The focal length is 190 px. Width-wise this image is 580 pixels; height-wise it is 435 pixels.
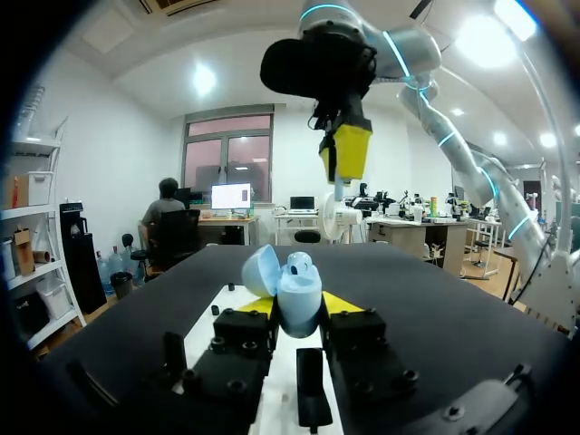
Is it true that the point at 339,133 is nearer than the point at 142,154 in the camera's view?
Yes

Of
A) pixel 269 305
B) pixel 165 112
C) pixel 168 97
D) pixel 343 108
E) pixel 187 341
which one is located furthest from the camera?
pixel 165 112

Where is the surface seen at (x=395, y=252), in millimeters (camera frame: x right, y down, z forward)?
(311, 99, 551)

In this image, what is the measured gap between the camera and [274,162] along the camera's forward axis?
281.1cm

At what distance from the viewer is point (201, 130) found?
9.203ft

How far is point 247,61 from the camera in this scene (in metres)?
1.486

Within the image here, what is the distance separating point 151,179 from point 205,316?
9.601 ft

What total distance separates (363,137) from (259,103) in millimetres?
3122

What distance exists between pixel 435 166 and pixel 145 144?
4.758m

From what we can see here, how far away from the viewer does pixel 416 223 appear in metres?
1.380

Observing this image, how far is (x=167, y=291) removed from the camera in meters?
0.277

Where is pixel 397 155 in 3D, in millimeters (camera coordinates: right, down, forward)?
(1571, -1051, 2614)

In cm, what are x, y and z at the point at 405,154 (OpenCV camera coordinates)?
(174.0, -109.0, 261.6)

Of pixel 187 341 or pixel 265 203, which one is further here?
pixel 265 203

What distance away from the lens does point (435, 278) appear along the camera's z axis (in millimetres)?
322

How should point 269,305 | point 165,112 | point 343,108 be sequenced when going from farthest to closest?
point 165,112, point 343,108, point 269,305

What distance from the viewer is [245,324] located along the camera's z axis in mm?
70

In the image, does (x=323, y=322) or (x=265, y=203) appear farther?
(x=265, y=203)

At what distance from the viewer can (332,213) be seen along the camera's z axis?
1.248 m

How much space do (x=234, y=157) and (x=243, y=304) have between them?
10.039ft

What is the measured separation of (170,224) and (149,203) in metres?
1.260

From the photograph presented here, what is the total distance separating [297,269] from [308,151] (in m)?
2.898

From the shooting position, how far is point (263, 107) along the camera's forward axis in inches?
104.37
